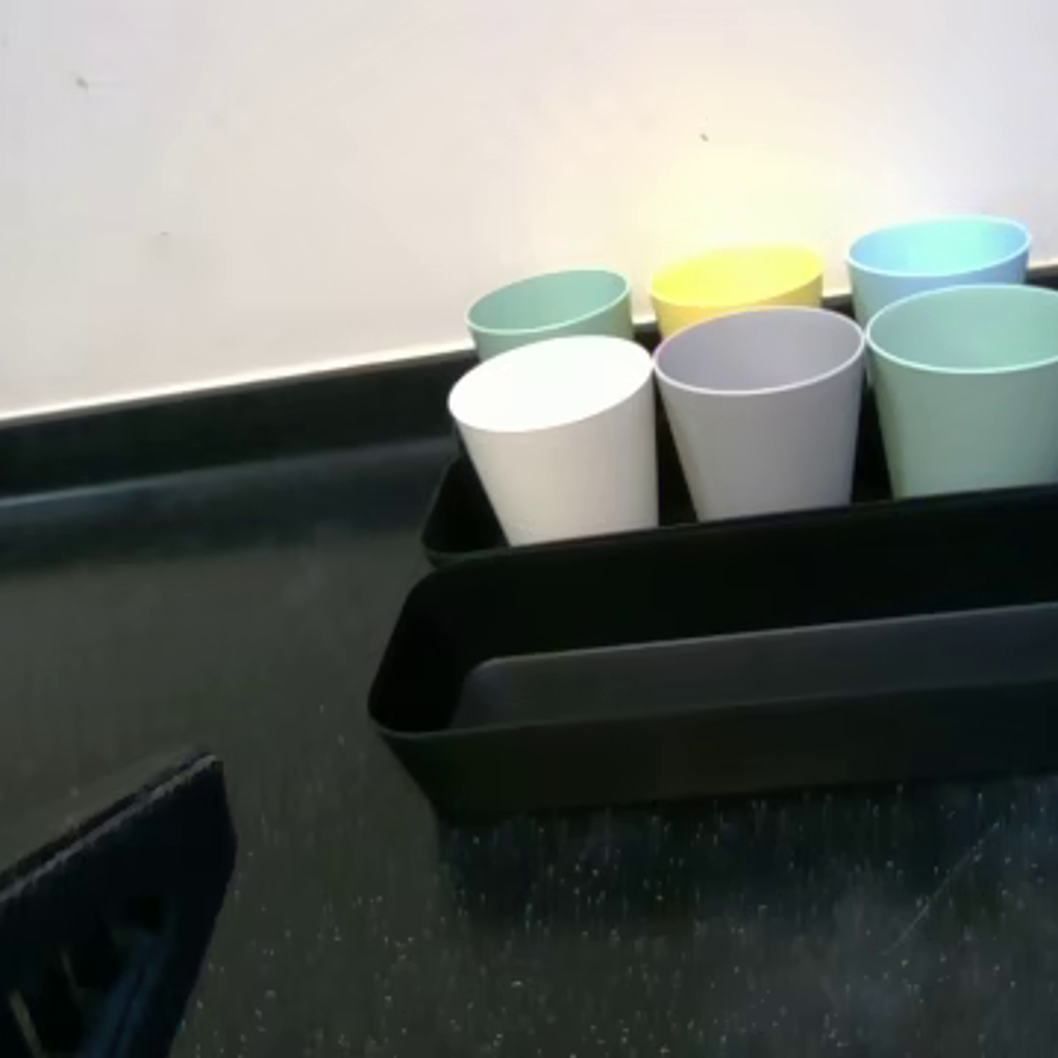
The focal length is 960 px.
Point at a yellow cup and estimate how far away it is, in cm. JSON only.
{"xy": [747, 274], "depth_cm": 43.8}
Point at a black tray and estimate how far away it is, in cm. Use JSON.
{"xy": [1035, 630], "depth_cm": 32.1}
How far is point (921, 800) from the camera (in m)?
0.27
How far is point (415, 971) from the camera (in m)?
0.26
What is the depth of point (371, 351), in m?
0.51
